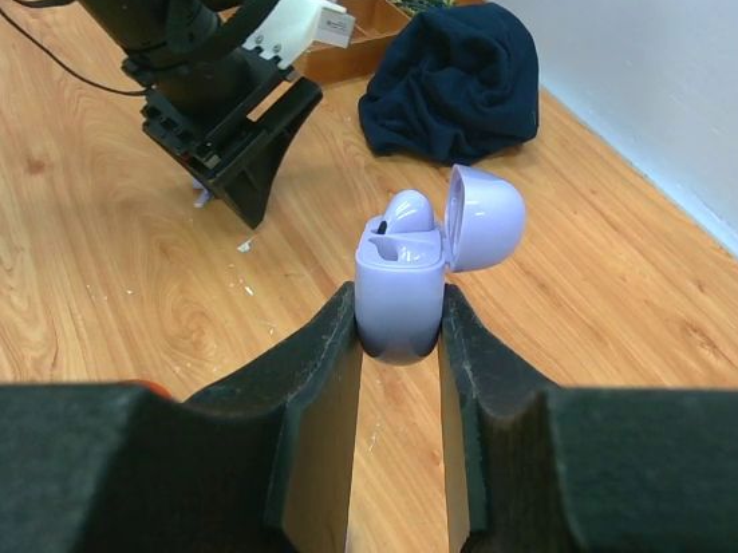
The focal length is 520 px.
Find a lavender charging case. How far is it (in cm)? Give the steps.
Location: (403, 265)
Edge pixels: (359, 336), (491, 174)
Span in pixels = sqrt((491 - 359)^2 + (336 - 174)^2) = 209 px
Physical span: about 4.8 cm
Depth = focal length * physical span / span in pixels = 520 * 4.8 / 209 = 11.9 cm
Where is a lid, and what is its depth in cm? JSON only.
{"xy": [484, 218], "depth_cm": 11.2}
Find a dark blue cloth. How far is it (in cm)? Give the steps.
Location: (450, 97)
Edge pixels: (369, 83), (537, 83)
Span in pixels = 537 - 369 = 168 px
Physical span: about 18.1 cm
Depth = focal length * physical span / span in pixels = 520 * 18.1 / 168 = 56.0 cm
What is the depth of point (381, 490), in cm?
31.7
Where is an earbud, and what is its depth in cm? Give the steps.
Location: (409, 212)
Edge pixels: (384, 213), (431, 209)
Span in pixels = sqrt((431 - 384)^2 + (213 - 209)^2) = 47 px
Physical span: about 1.2 cm
Depth = focal length * physical span / span in pixels = 520 * 1.2 / 47 = 13.3 cm
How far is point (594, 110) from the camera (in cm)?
71.5
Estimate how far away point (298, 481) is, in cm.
6.7
